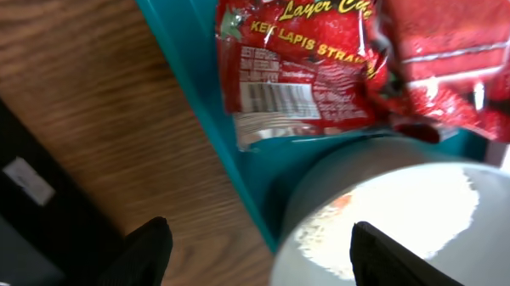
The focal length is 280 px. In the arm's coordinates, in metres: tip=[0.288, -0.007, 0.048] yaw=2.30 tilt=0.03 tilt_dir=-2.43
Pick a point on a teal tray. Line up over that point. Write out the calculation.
Teal tray: pixel (267, 170)
Spot straight below the gripper: (260, 159)
Offset right in the picture ≈ 0.004 m
Offset up in the picture ≈ -0.008 m
Picture right, in the arm's axes = (cos(yaw), sin(yaw)) = (cos(2.30), sin(2.30)) = (-0.666, 0.746)
Picture up, in the arm's axes = (-sin(yaw), cos(yaw)) = (-0.746, -0.666)
Move = offset right × picture right + offset up × picture up = 0.004 × (-0.666, 0.746) + (-0.008) × (-0.746, -0.666) = (0.003, 0.008) m
Target = tip + move = (0.288, -0.007) + (0.003, 0.008) = (0.291, 0.001) m
Length of the move = √(0.003² + 0.008²) = 0.009 m
Lined up before moving (within 0.02 m)? 0.009 < 0.02, so yes
